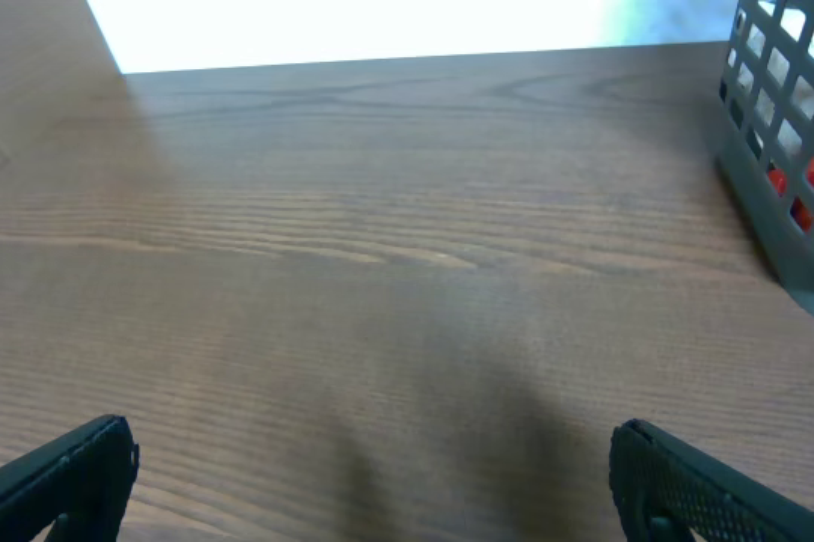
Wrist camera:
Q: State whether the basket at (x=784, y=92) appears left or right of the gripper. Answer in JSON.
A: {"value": "right"}
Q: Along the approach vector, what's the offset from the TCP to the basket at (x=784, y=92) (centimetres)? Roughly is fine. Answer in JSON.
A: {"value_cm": 20}
